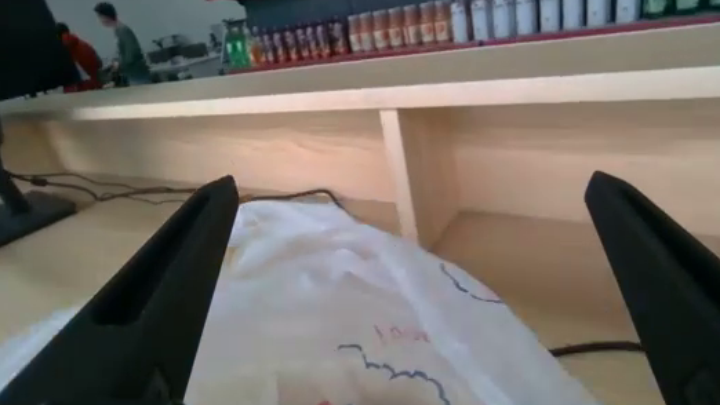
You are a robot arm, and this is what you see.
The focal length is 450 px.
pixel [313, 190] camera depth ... 63.8 centimeters
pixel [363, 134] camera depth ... 58.4 centimeters
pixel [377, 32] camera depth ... 195.8 centimeters
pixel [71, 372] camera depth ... 6.7 centimeters
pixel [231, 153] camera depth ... 73.9 centimeters
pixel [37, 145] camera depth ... 98.1 centimeters
